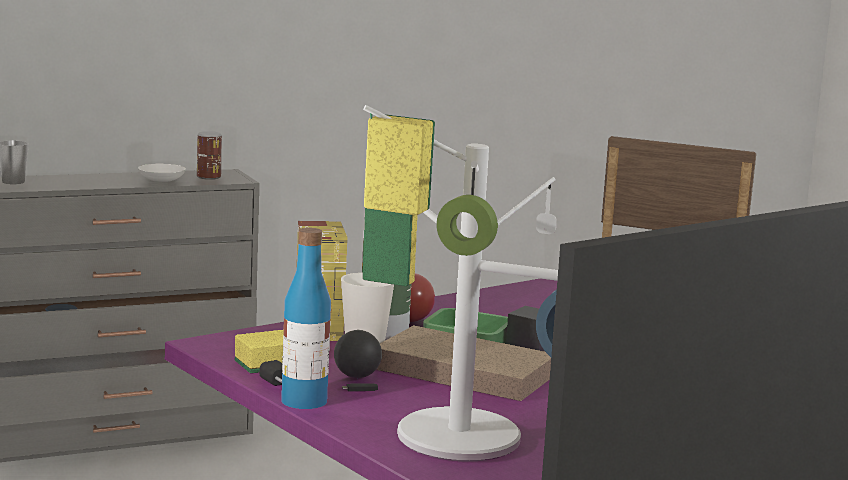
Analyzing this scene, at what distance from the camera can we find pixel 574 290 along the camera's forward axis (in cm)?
135.9

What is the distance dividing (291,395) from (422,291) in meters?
0.417

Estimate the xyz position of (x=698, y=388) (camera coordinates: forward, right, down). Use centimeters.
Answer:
(151.5, 29.6, 16.0)

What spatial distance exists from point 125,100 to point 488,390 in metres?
2.566

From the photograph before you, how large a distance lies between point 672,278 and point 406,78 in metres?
3.183

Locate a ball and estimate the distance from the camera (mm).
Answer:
(357, 353), 1910 mm

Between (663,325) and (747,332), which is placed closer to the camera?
(663,325)

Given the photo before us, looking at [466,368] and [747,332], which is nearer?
[747,332]

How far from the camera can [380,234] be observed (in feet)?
5.875

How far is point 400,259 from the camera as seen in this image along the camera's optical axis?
5.866ft

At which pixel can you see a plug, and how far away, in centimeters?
[361,387], 189.4 centimeters

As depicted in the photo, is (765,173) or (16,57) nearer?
(16,57)

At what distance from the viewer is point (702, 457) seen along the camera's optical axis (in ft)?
5.077

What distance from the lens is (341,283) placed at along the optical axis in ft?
6.680

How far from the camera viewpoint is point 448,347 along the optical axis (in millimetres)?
1996

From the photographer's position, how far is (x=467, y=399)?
1.726 metres

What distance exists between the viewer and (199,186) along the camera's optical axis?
12.201 ft

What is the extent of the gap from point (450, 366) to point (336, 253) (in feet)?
0.868

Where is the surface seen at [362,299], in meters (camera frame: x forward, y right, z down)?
(2.008, -0.088, 0.085)
